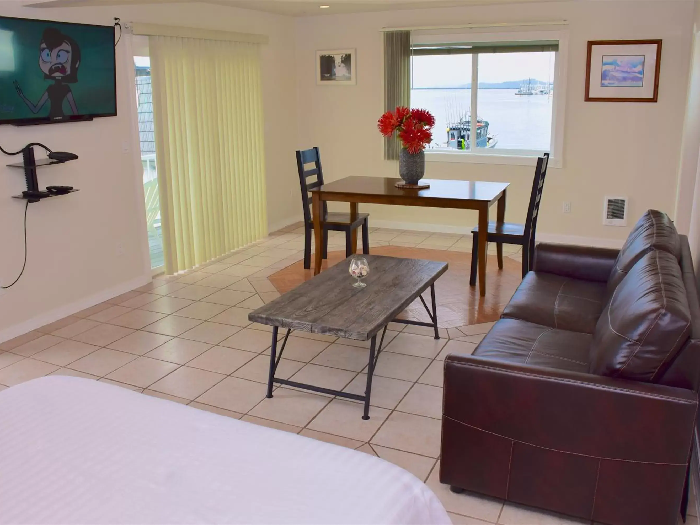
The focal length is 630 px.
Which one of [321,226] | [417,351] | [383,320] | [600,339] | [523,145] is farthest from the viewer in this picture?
[523,145]

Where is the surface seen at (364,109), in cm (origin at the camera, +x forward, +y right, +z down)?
(682, 15, -165)

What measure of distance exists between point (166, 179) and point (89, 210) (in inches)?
31.5

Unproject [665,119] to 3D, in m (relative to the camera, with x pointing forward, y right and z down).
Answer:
(5.65, 2.79, -1.26)

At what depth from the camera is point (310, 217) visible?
542 centimetres

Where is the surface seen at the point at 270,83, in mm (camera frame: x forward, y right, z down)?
(6575, -833, -1860)

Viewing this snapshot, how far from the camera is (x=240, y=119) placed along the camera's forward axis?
6.06 meters

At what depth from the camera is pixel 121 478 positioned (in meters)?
1.55

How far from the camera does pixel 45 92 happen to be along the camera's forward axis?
3987 mm

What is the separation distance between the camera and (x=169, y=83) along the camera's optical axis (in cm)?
511

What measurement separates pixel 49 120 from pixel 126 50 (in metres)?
0.96

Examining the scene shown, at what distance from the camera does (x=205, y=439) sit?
1.71m

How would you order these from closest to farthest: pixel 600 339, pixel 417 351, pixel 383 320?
pixel 600 339 → pixel 383 320 → pixel 417 351

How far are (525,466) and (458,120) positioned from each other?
15.9ft

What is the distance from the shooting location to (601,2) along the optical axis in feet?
18.5

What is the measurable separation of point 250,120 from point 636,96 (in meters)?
3.58

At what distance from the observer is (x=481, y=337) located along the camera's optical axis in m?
3.94

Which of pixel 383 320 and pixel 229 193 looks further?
pixel 229 193

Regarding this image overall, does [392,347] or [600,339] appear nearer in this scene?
[600,339]

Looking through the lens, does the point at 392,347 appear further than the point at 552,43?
No

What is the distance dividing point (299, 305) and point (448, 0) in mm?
3765

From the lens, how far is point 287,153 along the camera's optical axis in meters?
7.05

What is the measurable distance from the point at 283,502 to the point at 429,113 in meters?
3.86
